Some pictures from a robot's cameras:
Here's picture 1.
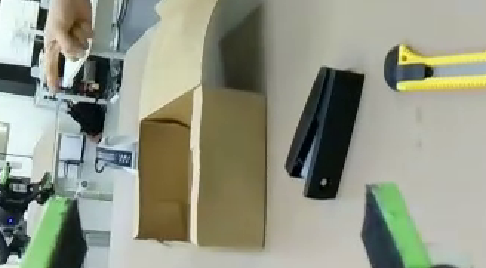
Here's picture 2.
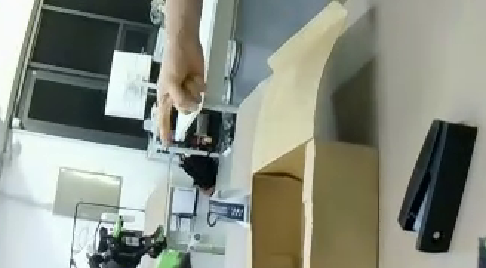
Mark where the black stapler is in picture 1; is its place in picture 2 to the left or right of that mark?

Right.

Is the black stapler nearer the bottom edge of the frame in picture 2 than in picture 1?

Yes.

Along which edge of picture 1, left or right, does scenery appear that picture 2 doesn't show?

Right.

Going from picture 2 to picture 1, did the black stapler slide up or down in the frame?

Up.

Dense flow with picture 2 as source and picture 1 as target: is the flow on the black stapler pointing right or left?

Left.

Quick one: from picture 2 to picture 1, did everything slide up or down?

Up.

